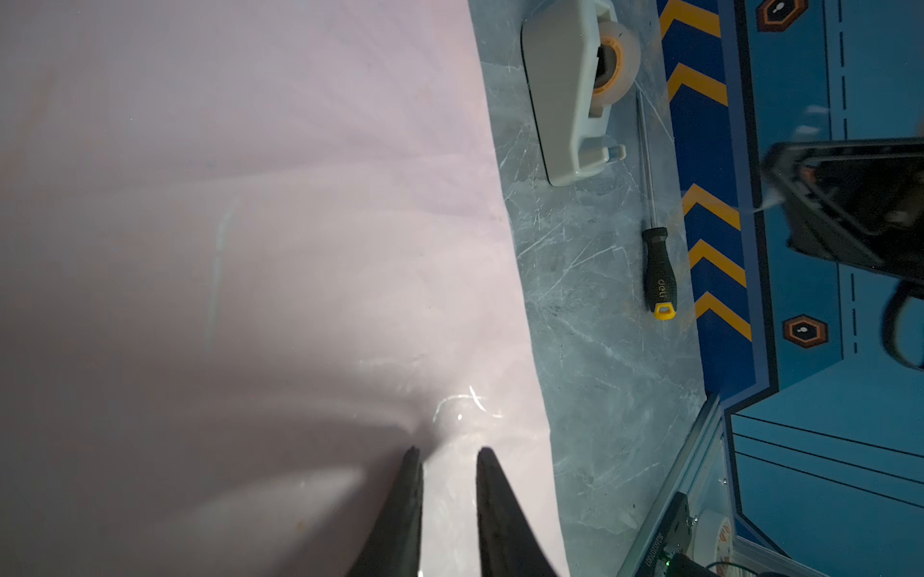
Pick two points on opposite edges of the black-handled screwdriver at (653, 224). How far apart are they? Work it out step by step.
Physical size ≈ 25.4 cm
Edge pixels: (640, 90), (663, 319)
Size in the image = √((663 - 640)² + (319 - 90)²) = 230 px
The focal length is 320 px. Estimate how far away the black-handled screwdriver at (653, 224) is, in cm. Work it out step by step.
Depth = focal length × physical size / size in the image = 320 × 25.4 / 230 = 35.3 cm
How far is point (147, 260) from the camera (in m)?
0.060
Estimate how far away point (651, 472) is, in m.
0.386
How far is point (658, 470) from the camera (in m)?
0.399
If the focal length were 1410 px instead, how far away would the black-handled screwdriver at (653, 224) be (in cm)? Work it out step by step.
Depth = focal length × physical size / size in the image = 1410 × 25.4 / 230 = 155.7 cm
